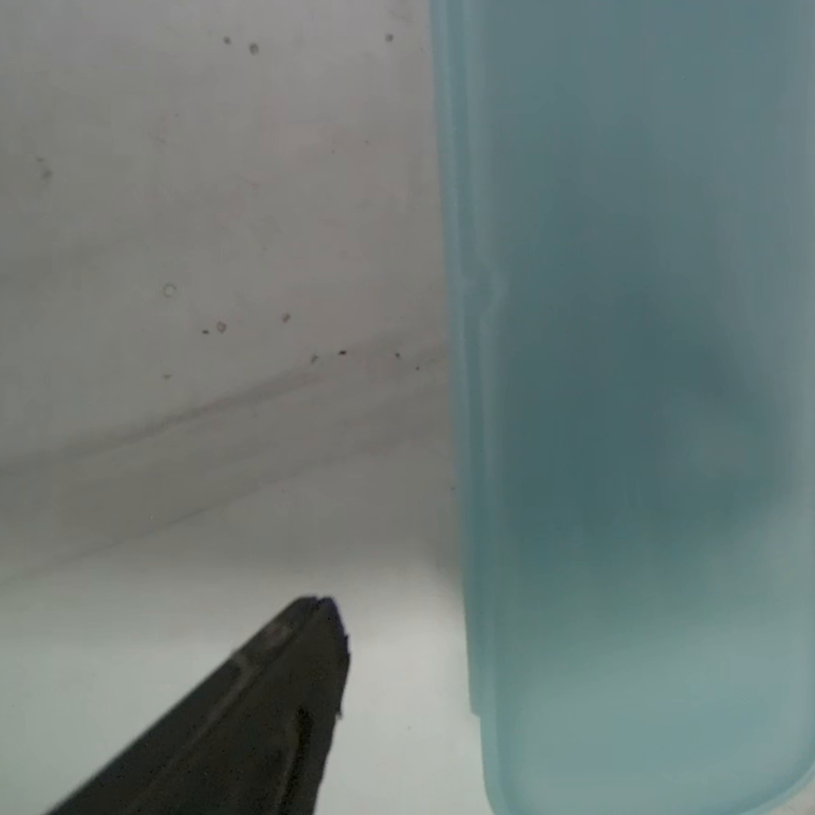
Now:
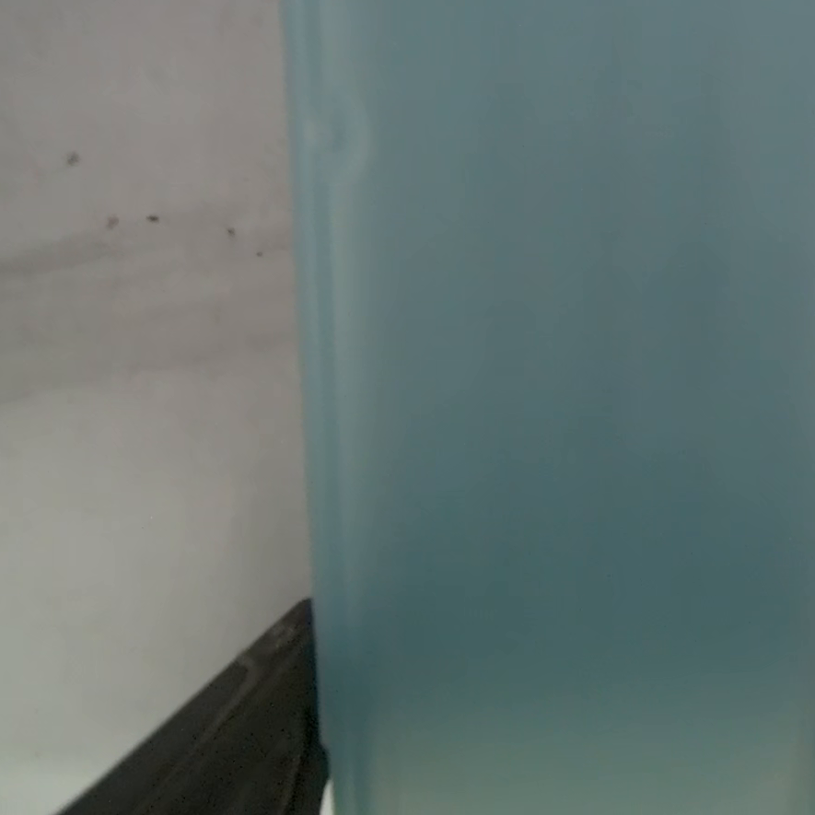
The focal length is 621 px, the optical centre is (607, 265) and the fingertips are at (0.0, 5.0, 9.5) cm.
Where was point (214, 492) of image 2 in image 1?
[388, 543]
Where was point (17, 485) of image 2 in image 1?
[249, 555]
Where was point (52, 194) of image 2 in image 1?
[272, 343]
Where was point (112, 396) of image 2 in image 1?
[315, 481]
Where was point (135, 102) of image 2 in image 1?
[328, 274]
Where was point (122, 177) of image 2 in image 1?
[320, 326]
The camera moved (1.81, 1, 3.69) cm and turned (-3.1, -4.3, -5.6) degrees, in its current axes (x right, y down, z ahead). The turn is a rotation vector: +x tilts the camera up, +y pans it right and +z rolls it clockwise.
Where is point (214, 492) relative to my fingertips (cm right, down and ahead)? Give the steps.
Match in image 1: (388, 543)
Lens distortion: small
With the camera's turn undone = (388, 543) rotated by (3.1, 4.3, 5.6) degrees = (420, 478)
Disparity in x = 420 - 214 = 206 px
Pixels from centre = 420 - 607 = -187 px
Depth = (focal length * move right - pixels from centre * move ahead) / disparity = (621 * 1.81 - (-187) * 3.69) / 206 = (1124.01 - (-690.03)) / 206 = 1814.04 / 206 = 8.8 cm
Right of the camera: about -5.6 cm
Down from the camera: about 3.0 cm
From the fingertips = (right, down, depth) - fingertips = (-5.6, 3.0, 8.8) - (0.0, 5.0, 9.5) = (-5.6, -2.0, -0.7) cm
Between the fingers? no
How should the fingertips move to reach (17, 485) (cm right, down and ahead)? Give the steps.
Match in image 1: (249, 555)
Lens distortion: small
With the camera's turn undone = (249, 555) rotated by (3.1, 4.3, 5.6) degrees = (292, 473)
Disparity in x = 292 - 17 = 275 px
Pixels from centre = 292 - 607 = -315 px
Depth = (focal length * move right - pixels from centre * move ahead) / disparity = (621 * 1.81 - (-315) * 3.69) / 275 = (1124.01 - (-1162.35)) / 275 = 2286.36 / 275 = 8.3 cm
Right of the camera = (x - centre x) * depth / focal length = (17 - 607) * 8.3 / 621 = -7.9 cm
Down from the camera = (y - centre y) * depth / focal length = (485 - 265) * 8.3 / 621 = 2.9 cm
From the fingertips = (right, down, depth) - fingertips = (-7.9, 2.9, 8.3) - (0.0, 5.0, 9.5) = (-7.9, -2.1, -1.2) cm
Between the fingers? no
